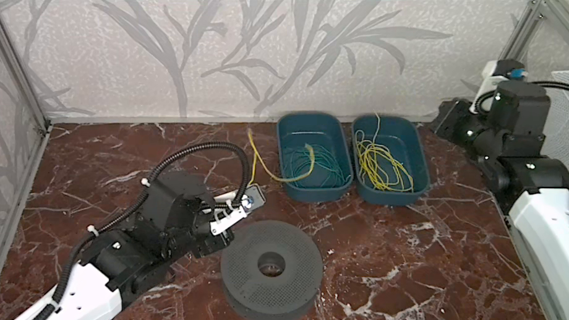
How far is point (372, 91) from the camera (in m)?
1.22
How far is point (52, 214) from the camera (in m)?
1.05
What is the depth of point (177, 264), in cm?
96.9
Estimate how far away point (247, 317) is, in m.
0.89
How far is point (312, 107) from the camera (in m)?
1.25
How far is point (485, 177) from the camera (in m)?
0.60
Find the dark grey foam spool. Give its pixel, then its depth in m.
(284, 299), 0.853 m
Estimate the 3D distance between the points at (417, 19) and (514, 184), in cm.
62.3
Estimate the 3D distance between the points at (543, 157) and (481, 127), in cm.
10.1
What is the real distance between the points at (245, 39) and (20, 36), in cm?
53.3
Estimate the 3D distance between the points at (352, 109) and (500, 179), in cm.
71.7
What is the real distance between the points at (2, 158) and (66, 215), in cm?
22.4
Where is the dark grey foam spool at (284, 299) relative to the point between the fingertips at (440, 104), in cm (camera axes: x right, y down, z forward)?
-26.9, 35.8, 4.9
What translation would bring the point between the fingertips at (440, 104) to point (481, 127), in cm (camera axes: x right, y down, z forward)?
-0.1, 5.0, -13.9
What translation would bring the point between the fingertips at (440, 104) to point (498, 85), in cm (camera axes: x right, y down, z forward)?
-1.1, -0.1, -19.9
